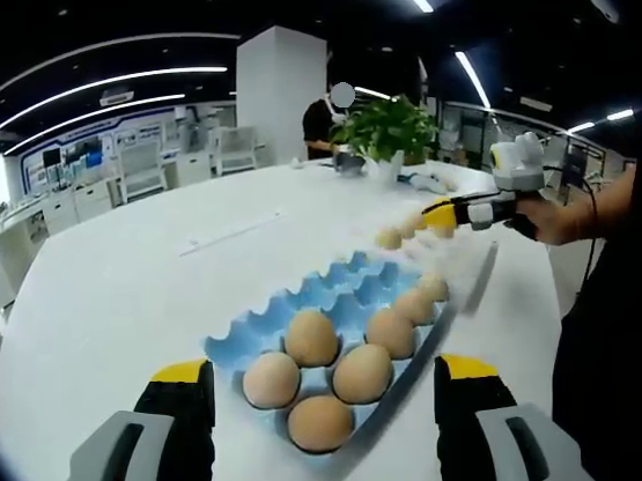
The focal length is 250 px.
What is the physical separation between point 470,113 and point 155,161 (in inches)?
251.92

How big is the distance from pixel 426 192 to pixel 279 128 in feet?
9.064

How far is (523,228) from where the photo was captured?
0.852ft

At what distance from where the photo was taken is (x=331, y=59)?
3357mm

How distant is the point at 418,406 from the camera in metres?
0.161

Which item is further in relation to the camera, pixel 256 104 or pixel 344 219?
pixel 256 104

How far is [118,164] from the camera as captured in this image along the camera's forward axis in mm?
1661

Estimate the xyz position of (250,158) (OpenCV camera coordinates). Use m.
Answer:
(-0.847, -0.985, 2.766)

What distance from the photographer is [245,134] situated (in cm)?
269.3

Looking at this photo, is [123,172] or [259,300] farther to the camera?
[123,172]

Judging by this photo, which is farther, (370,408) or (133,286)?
(133,286)

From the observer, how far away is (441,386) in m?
0.077

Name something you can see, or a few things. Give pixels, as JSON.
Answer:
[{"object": "blue egg tray", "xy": [289, 312]}]

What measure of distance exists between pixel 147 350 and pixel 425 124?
96.4 centimetres

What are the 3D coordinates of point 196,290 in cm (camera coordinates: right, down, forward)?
(-17.3, 6.9, 30.4)

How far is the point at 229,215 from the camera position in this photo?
21.99 inches

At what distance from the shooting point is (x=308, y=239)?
0.445 meters

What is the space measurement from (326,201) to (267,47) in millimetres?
3361
